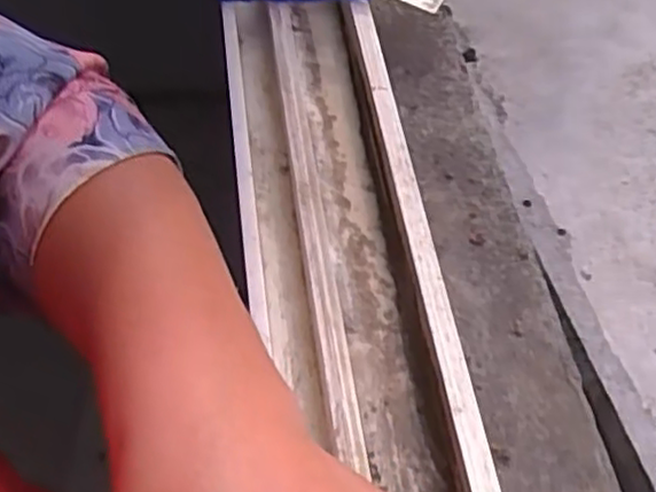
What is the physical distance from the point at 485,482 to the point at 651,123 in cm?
246.6

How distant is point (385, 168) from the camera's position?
0.358 metres

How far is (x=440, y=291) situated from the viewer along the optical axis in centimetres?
31.3

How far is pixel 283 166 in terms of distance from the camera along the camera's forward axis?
379mm

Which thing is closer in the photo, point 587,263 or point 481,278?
point 481,278

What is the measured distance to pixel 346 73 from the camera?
1.362 feet

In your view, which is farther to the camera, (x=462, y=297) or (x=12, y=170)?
(x=462, y=297)

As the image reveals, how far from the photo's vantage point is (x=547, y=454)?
30.3 cm

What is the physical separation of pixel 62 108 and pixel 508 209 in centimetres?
20.6

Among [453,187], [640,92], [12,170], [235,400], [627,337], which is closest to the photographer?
[235,400]

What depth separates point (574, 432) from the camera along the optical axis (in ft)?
1.014

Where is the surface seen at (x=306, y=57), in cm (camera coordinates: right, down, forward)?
(-1.1, -10.2, 42.0)

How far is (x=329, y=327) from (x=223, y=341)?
8.4 cm

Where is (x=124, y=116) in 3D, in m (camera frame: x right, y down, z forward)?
(-0.077, -0.049, 0.296)

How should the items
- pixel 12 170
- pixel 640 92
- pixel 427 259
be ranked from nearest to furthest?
pixel 12 170 < pixel 427 259 < pixel 640 92

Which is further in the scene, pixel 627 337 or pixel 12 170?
pixel 627 337

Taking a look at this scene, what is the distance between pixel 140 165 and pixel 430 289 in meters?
0.123

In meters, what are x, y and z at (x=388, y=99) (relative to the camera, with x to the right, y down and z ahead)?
(0.029, -0.071, 0.372)

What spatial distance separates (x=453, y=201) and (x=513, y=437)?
122 millimetres

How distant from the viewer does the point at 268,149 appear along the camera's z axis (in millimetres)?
383

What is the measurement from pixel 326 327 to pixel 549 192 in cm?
236.6

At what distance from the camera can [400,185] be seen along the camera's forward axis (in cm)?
34.5

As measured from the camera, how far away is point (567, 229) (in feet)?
8.068
